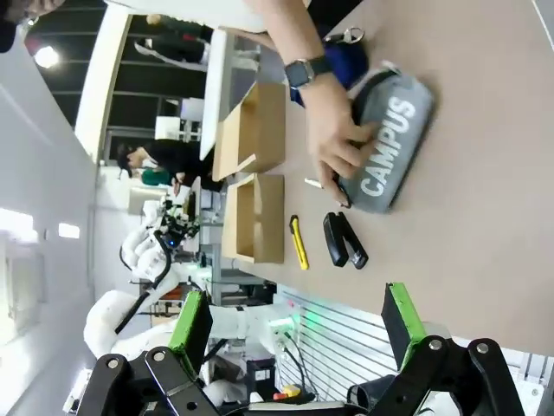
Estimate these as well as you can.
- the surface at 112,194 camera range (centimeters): 560.8
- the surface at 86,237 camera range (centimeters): 499.6
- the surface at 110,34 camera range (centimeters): 518.6
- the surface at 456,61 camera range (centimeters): 34.1
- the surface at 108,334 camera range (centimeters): 88.3
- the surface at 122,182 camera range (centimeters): 570.7
